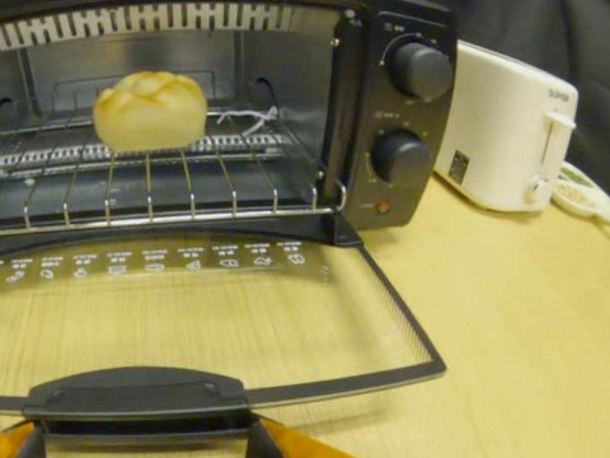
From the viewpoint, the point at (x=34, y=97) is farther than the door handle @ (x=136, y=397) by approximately 8.8 inches.
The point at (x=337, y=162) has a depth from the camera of 10.0 inches.
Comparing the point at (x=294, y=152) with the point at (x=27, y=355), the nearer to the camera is the point at (x=27, y=355).
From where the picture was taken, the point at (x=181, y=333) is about 8.1 inches away.
